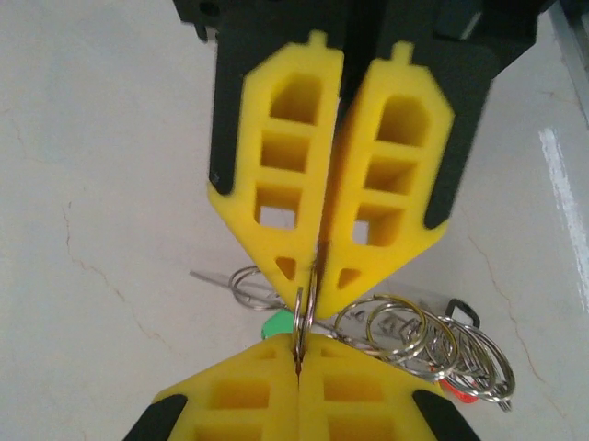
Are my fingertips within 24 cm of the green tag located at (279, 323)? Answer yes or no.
Yes
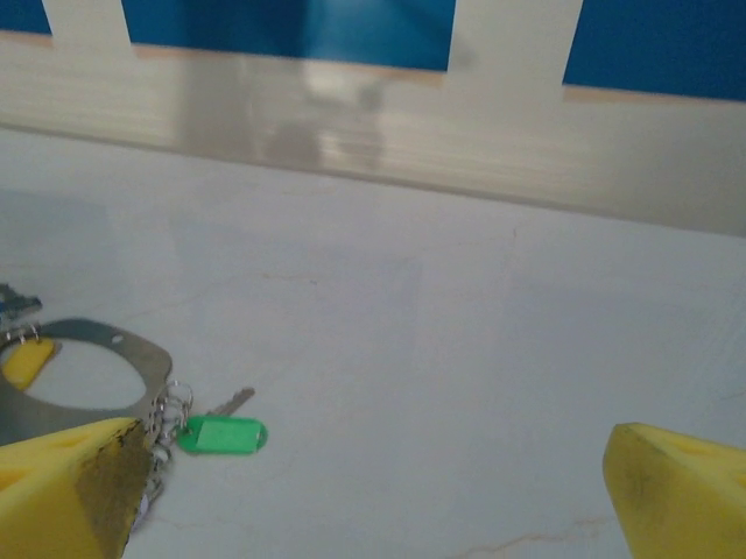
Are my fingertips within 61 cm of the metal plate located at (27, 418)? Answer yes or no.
Yes
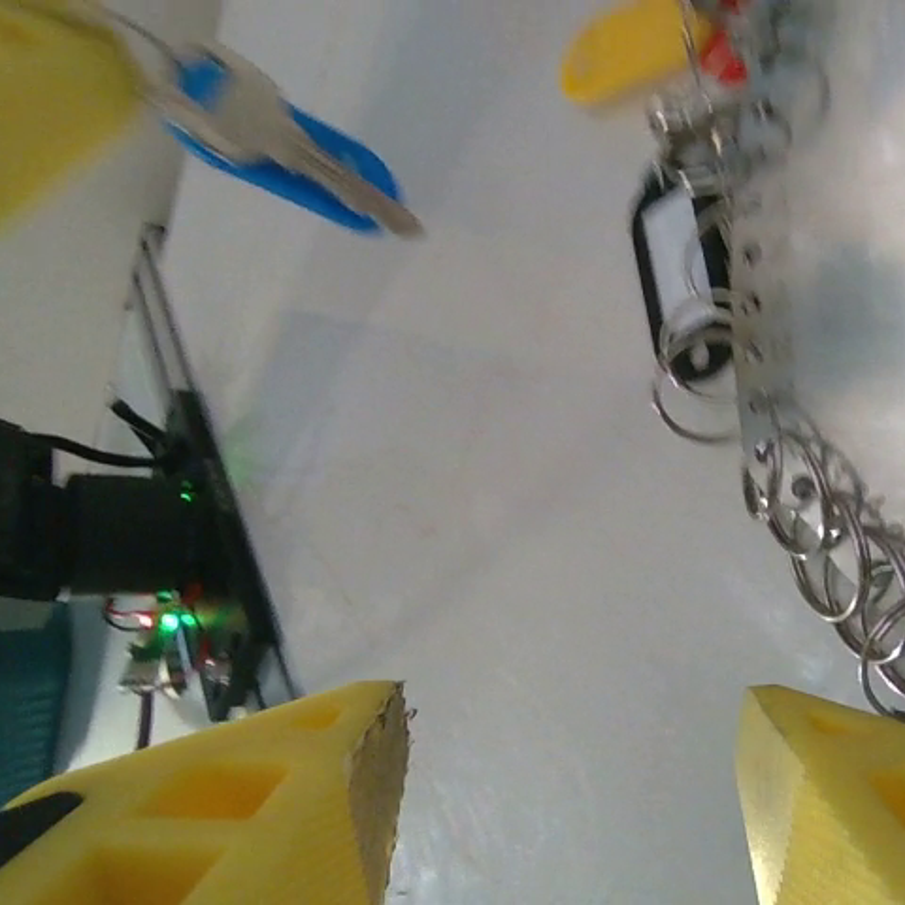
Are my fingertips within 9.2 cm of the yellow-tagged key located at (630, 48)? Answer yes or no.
No
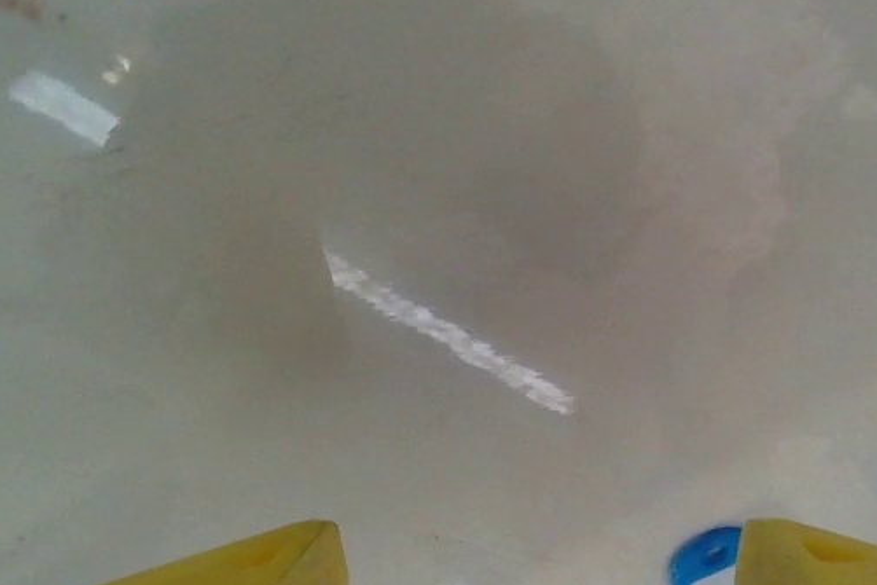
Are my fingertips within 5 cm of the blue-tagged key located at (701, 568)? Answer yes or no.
No
